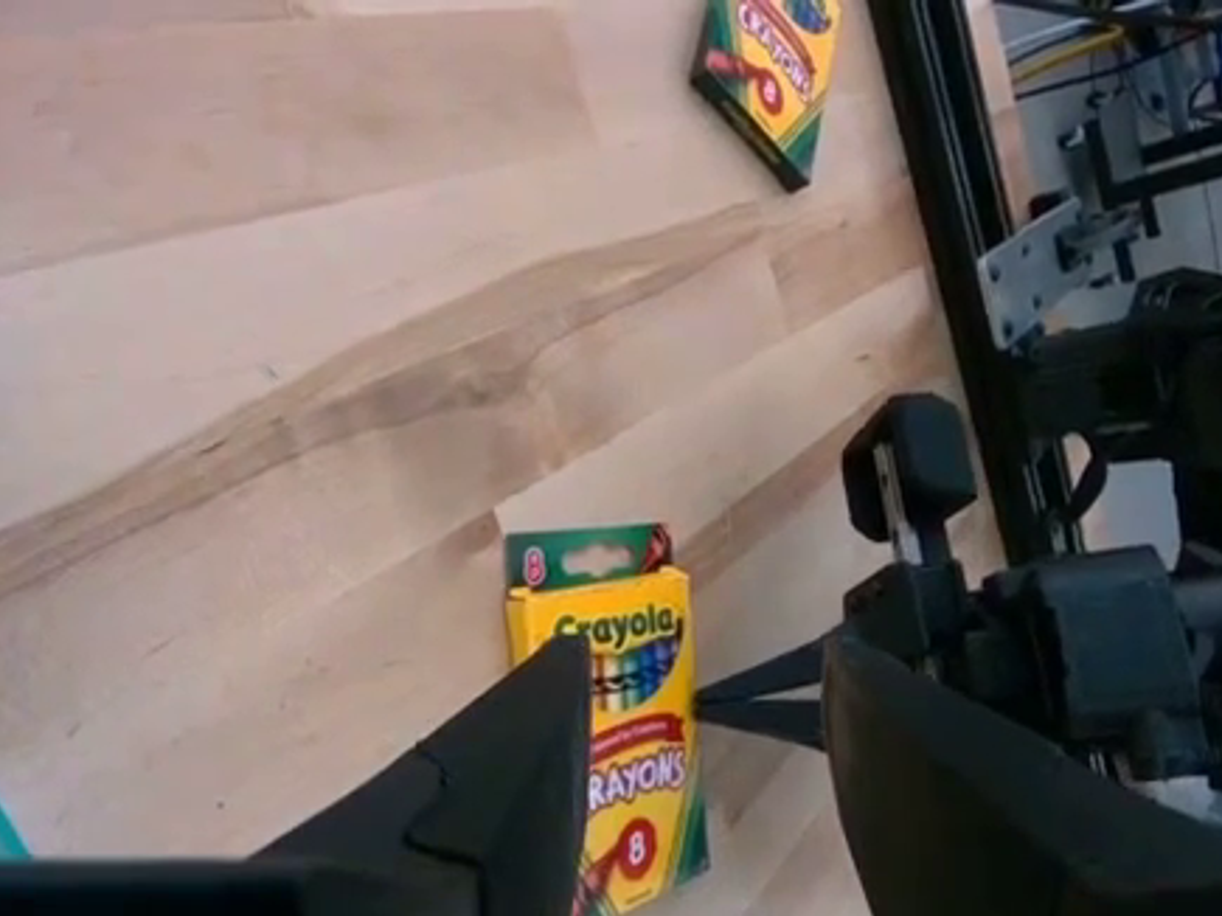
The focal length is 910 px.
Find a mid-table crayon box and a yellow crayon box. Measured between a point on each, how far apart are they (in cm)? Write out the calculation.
Mid-table crayon box: pixel (596, 585), depth ≈ 27.3 cm
Yellow crayon box: pixel (765, 57), depth ≈ 35.2 cm
Difference in the image plane ≈ 20.9 cm
Depth difference = 35.2 − 27.3 = 7.9 cm
Straight-line distance = √(difference in the image plane² + depth difference²) = √(20.9² + 7.9²) = 22.3 cm
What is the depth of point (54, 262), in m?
0.178
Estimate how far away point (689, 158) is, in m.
0.329
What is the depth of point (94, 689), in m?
0.178
